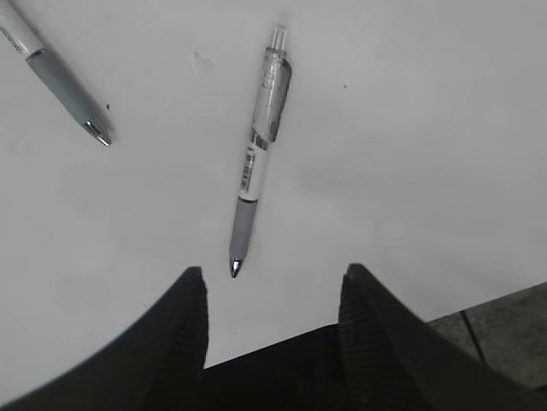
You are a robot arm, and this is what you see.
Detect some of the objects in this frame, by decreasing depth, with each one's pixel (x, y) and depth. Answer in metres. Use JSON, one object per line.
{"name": "white and gray pen", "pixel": [276, 72], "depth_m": 0.215}
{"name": "white and gray pen", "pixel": [49, 69], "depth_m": 0.213}

